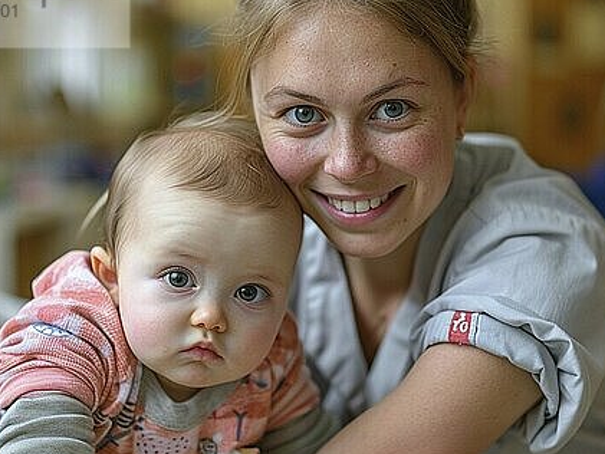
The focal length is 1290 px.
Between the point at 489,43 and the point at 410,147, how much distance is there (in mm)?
136

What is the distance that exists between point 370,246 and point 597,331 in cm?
16

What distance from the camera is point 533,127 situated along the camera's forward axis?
11.8ft

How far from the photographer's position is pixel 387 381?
0.95 m

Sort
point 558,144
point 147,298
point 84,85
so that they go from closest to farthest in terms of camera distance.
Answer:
point 147,298 < point 84,85 < point 558,144

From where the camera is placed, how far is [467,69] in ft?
2.85

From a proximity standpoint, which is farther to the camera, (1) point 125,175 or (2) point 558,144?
(2) point 558,144

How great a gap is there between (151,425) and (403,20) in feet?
0.97

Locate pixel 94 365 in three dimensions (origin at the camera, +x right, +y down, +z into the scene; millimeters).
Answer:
(-121, 81, 754)

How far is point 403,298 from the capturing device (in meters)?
0.97

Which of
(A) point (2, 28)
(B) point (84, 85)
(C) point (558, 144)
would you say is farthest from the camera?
(C) point (558, 144)

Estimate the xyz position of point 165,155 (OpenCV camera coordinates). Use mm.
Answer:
(-85, -44, 810)

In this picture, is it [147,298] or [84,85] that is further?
[84,85]

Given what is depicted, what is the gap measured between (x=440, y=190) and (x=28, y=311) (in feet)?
0.91

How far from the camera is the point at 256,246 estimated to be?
776 mm

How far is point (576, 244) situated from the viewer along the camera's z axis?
873 millimetres

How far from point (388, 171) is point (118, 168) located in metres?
0.18

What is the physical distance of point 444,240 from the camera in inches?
37.5

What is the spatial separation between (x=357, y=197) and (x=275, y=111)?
76 millimetres

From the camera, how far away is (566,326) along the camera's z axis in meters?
0.83

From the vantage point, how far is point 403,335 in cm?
95

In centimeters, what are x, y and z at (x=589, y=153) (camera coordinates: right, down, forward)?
(78, -20, 347)
